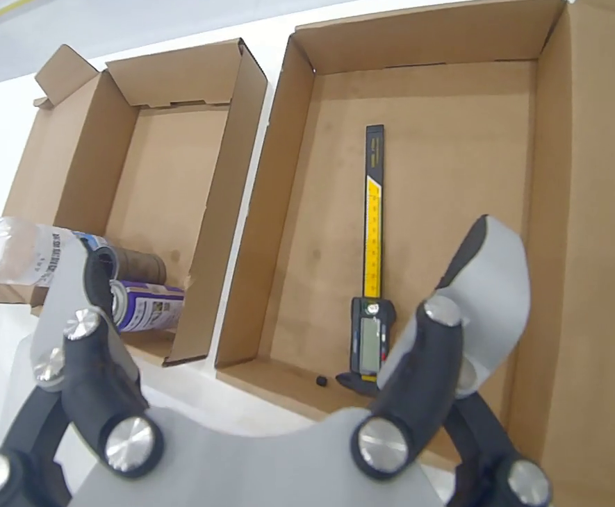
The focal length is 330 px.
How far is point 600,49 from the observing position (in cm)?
21.6

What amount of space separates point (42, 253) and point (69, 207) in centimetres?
10.6

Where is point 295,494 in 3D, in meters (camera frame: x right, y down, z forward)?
(-0.002, 0.039, 0.056)

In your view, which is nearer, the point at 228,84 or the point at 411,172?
the point at 411,172

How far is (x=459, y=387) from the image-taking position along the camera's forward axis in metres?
0.09

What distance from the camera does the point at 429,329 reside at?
0.08 m

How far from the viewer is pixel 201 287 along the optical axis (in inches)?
12.13

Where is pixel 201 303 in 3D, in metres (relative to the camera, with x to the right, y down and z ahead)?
(-0.100, 0.048, 0.312)

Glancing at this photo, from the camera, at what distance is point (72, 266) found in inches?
3.58

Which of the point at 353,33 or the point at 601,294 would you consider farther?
the point at 353,33

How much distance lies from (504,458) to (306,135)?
12.36 inches

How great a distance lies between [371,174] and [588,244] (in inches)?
6.33

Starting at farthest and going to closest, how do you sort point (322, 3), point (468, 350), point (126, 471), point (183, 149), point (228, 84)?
point (322, 3), point (183, 149), point (228, 84), point (468, 350), point (126, 471)

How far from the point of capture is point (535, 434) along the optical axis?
8.19 inches

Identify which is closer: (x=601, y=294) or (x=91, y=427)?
(x=91, y=427)

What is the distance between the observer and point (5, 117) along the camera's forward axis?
56.2cm

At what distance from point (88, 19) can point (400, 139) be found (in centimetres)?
269.9

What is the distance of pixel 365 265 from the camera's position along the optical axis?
0.968 ft

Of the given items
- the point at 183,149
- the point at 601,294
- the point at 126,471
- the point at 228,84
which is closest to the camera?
the point at 126,471

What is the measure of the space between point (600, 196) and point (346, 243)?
0.17 meters

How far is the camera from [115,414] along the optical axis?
0.210 ft

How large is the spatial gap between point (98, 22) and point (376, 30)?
2.52m

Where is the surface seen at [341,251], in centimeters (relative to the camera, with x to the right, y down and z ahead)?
(3.1, -0.2, 31.2)
